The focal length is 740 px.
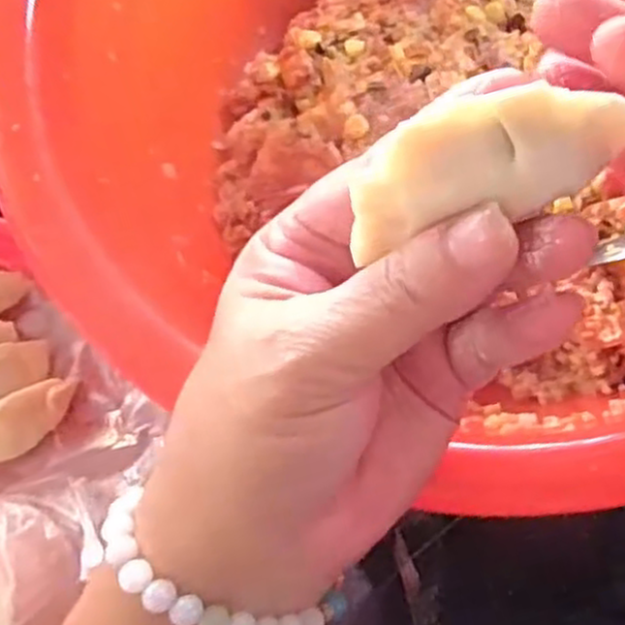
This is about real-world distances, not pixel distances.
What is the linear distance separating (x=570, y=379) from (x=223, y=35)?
26.9 cm

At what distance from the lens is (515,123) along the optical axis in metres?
0.15

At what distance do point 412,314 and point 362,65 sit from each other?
24.6 centimetres

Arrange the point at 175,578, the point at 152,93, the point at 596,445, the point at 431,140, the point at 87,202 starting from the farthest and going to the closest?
the point at 152,93 > the point at 87,202 > the point at 596,445 > the point at 175,578 > the point at 431,140

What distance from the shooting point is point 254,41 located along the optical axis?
44.2 centimetres

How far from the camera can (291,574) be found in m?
0.20

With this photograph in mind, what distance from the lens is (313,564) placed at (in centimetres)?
19.8

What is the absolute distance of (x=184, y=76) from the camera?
408mm

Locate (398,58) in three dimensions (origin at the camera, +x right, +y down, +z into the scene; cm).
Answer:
(4.5, -12.6, 36.1)

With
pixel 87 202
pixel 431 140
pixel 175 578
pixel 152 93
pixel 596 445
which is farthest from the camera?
pixel 152 93

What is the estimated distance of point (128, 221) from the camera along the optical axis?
0.33 m

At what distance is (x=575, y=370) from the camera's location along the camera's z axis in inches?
13.06

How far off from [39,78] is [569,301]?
0.788ft

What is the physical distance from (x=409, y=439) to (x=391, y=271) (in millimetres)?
63

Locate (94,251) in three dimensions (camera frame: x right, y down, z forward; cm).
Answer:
(-7.3, -2.3, 28.9)

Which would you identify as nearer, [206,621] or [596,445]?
[206,621]

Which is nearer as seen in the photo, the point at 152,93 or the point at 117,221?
the point at 117,221

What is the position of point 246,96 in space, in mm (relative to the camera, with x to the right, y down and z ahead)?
(-31, -119, 416)

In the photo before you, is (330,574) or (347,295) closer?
(347,295)

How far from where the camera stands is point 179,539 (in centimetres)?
19.4

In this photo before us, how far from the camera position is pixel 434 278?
16.2 cm

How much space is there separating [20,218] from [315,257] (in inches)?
5.70
